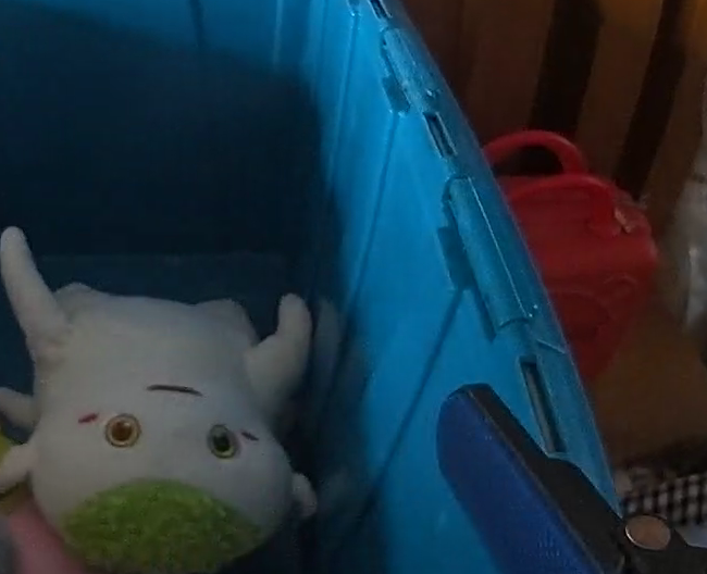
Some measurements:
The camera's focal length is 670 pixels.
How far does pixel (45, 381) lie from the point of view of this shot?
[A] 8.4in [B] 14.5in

[B] 14.5in

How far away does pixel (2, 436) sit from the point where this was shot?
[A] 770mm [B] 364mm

[B] 364mm

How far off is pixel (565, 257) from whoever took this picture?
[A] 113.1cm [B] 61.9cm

[B] 61.9cm

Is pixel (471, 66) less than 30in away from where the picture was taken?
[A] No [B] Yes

[B] Yes

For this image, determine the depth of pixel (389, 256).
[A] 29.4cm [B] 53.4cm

[A] 29.4cm

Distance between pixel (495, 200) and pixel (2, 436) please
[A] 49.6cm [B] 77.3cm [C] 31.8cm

[C] 31.8cm

